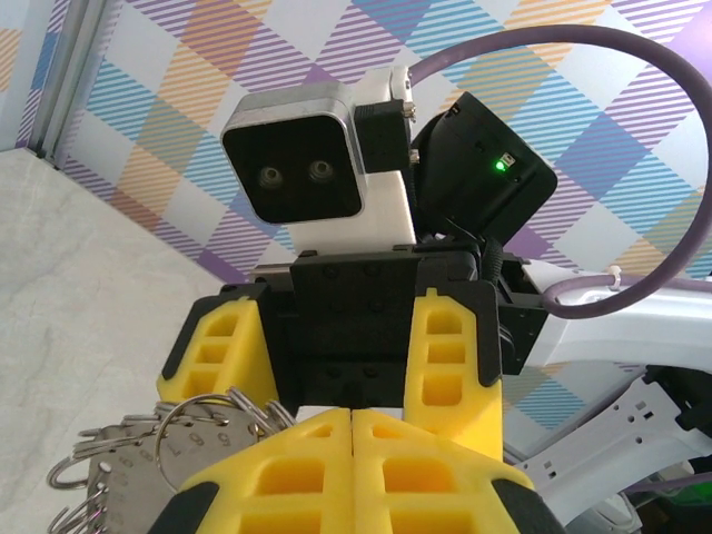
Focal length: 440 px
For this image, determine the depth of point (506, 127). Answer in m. 0.215
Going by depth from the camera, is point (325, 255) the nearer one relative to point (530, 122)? yes
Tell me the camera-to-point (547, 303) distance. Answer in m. 0.264
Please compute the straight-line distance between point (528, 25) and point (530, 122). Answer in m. 0.120
